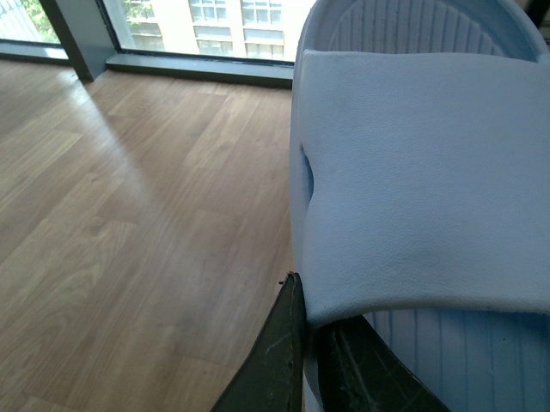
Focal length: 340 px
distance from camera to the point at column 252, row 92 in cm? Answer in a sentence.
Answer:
The point at column 252, row 92 is at a depth of 108.3 centimeters.
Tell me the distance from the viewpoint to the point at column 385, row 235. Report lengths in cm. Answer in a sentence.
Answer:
The distance between the lens and the point at column 385, row 235 is 7.3 centimeters.
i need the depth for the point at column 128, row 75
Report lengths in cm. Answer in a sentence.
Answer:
The z-distance from the camera to the point at column 128, row 75 is 121.6 centimeters.
